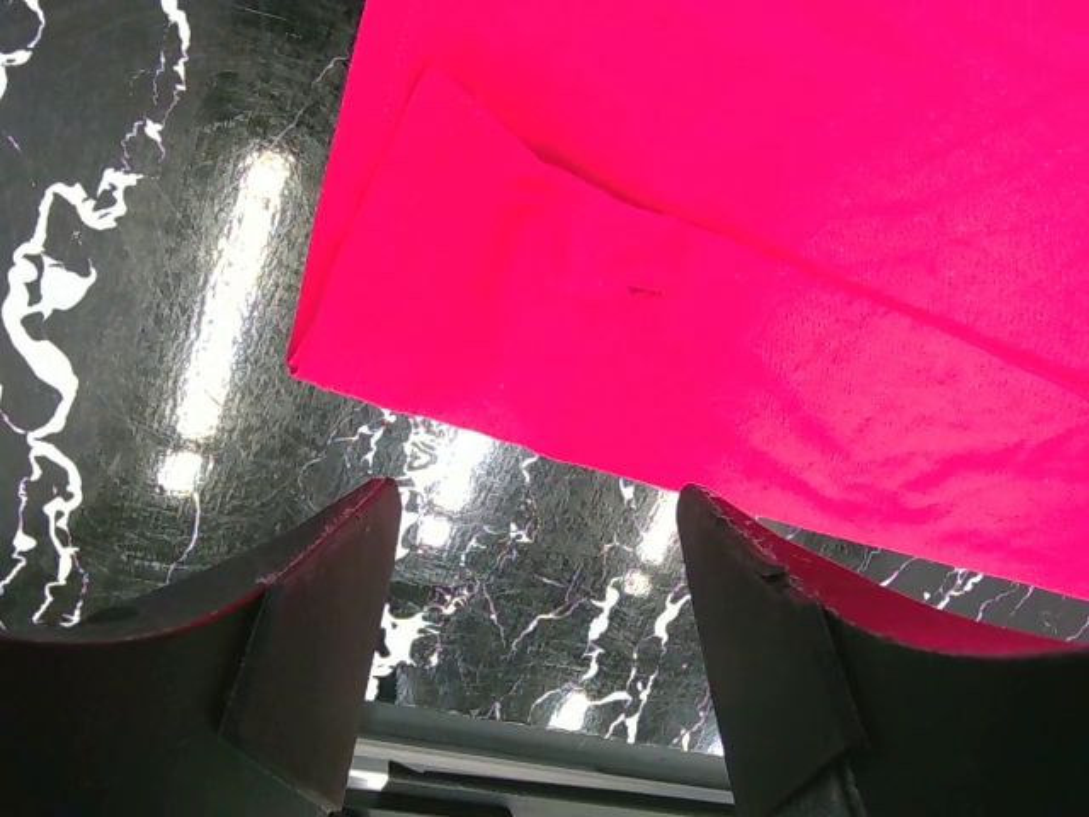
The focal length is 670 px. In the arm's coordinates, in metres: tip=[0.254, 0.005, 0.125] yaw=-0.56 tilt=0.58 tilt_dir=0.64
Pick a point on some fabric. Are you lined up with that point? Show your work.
Fabric: pixel (751, 251)
Where the gripper would land: (475, 375)
Offset right in the image ≈ 0.108 m
Offset up in the image ≈ 0.045 m
Image right, in the arm's axes = (cos(yaw), sin(yaw)) = (cos(-0.56), sin(-0.56)) = (0.847, -0.531)
Image up, in the arm's axes = (-sin(yaw), cos(yaw)) = (0.531, 0.847)
Move = offset right × image right + offset up × image up = 0.108 × (0.847, -0.531) + 0.045 × (0.531, 0.847) = (0.115, -0.019) m
New position = tip + move = (0.254, 0.005) + (0.115, -0.019) = (0.369, -0.014) m
Length of the move = √(0.115² + (-0.019)²) = 0.117 m
Lined up (within 0.02 m)? 0.117 ≥ 0.02, so no
